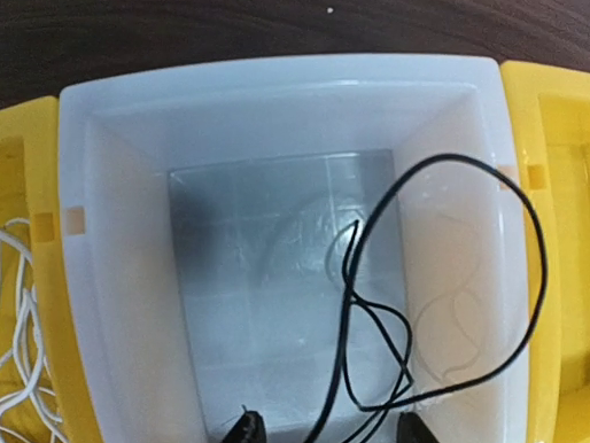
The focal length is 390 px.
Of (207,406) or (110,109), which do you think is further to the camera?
(207,406)

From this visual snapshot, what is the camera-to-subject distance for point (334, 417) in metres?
0.161

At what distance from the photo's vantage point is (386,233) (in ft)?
0.543

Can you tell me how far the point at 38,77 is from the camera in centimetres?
16.2

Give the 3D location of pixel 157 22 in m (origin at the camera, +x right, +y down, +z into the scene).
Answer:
(-0.069, -0.098, 0.167)

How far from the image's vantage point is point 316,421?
6.30 inches

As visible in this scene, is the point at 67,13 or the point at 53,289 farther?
the point at 67,13

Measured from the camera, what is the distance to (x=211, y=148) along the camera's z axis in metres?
0.135

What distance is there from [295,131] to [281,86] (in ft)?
0.117

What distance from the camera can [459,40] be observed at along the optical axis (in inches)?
6.93

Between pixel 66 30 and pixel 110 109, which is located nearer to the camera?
pixel 110 109

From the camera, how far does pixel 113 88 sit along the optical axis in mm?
86

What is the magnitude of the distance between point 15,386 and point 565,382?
29.8 cm

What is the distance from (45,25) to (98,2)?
0.033 m

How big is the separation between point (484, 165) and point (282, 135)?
67mm

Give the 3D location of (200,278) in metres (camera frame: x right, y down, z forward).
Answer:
(-0.040, 0.024, 0.160)

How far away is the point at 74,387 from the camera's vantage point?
83mm
